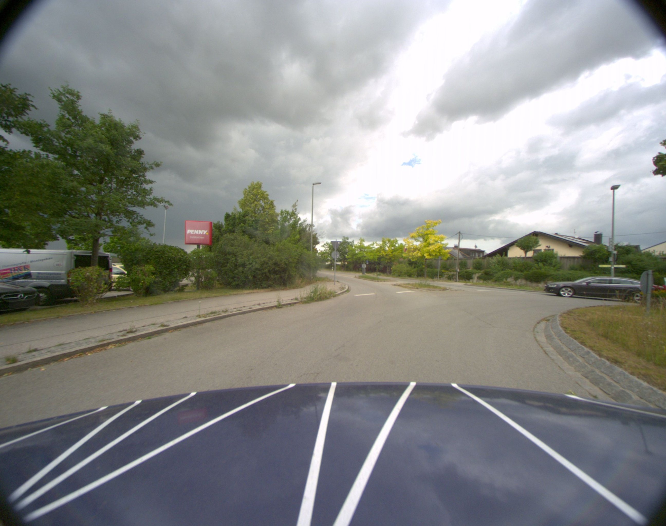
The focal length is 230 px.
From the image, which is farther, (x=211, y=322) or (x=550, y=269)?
(x=550, y=269)

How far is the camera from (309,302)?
10.1 m

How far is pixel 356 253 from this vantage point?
4486 cm

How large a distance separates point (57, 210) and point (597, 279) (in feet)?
108

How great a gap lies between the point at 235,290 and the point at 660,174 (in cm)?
1655

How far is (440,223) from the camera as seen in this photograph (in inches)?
1094

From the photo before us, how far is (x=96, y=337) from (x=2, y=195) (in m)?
4.87

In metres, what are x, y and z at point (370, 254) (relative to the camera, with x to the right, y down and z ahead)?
(7.00, -2.07, 45.08)

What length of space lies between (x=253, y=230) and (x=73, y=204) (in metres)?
10.9

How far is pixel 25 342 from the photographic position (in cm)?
455

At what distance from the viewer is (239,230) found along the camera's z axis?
1631 centimetres

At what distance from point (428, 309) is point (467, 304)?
3020mm

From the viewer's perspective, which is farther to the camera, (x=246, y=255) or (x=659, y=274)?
(x=659, y=274)

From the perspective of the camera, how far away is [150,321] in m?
6.29

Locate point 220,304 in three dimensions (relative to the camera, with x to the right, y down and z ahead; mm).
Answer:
(-4300, 1459, 8870)

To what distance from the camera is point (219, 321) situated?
6595 millimetres

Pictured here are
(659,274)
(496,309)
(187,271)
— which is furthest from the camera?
(659,274)

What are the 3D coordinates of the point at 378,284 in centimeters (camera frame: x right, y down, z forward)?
(418, 176, 2230)

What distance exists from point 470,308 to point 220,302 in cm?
1051

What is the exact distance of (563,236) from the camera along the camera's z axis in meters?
41.3

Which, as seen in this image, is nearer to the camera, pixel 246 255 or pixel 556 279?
pixel 246 255

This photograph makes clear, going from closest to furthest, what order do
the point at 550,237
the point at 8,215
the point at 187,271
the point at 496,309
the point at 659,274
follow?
the point at 8,215
the point at 496,309
the point at 187,271
the point at 659,274
the point at 550,237

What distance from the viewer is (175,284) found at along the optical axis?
34.8 ft
